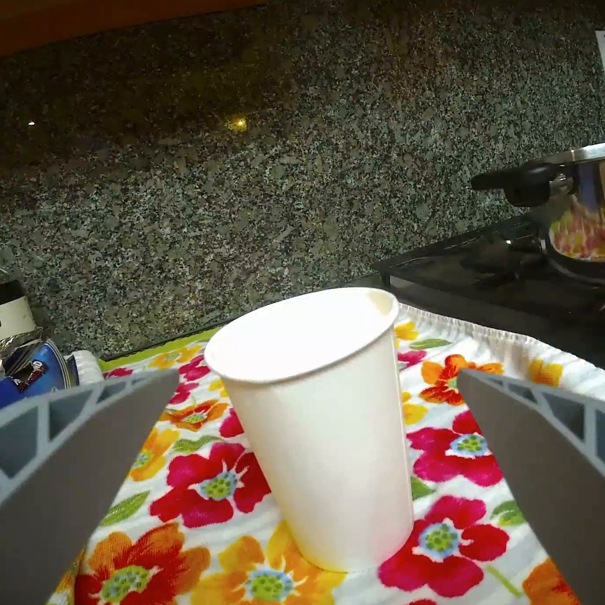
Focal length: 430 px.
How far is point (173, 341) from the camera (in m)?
0.62
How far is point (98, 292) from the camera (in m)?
0.59
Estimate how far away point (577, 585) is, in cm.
6.3
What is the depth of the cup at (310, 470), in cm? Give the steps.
Physical span ≈ 12.4 cm
Opposite edges: (299, 296), (317, 565)
Span in pixels = sqrt((317 - 299)^2 + (565 - 296)^2) = 270 px
Depth = focal length * physical span / span in pixels = 430 * 12.4 / 270 = 19.7 cm
